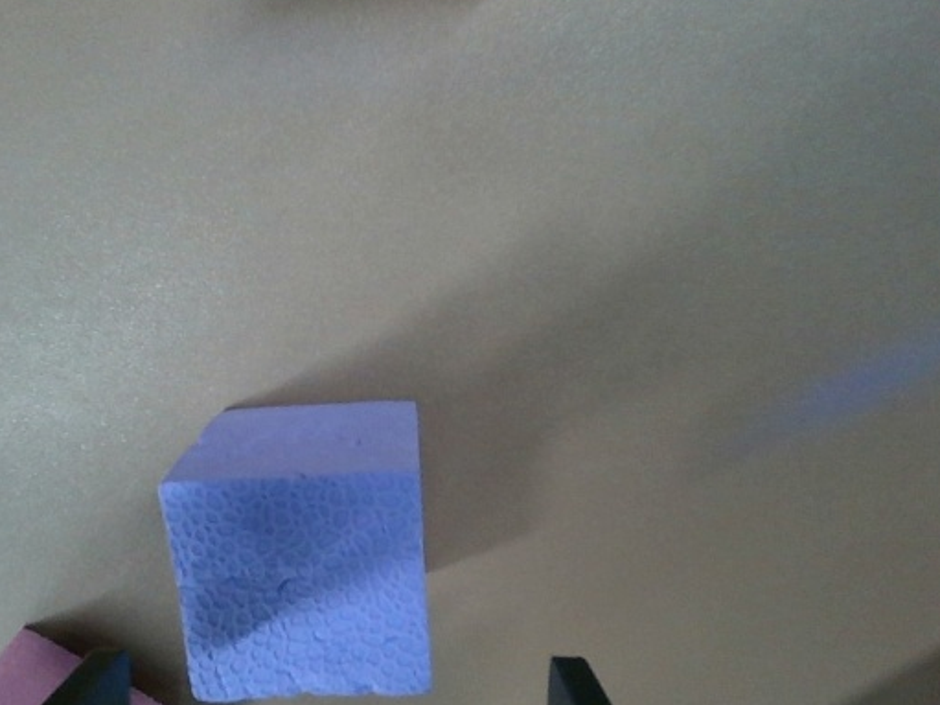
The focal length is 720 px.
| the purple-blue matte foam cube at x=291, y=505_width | 5.7 cm |
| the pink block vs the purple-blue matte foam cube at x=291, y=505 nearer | The purple-blue matte foam cube |
